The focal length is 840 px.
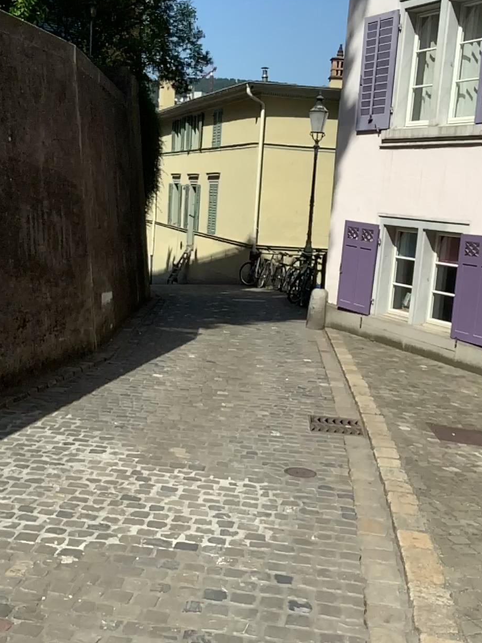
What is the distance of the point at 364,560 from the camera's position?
3.46m

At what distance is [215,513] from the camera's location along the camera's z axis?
3903 millimetres

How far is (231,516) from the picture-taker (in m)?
3.87

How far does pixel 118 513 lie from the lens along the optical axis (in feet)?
12.4

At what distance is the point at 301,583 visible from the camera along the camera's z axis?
319cm

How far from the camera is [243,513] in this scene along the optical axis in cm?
394

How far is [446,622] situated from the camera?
9.47 feet

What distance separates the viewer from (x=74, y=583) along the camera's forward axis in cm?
301

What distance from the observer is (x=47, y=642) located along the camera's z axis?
2.59 m
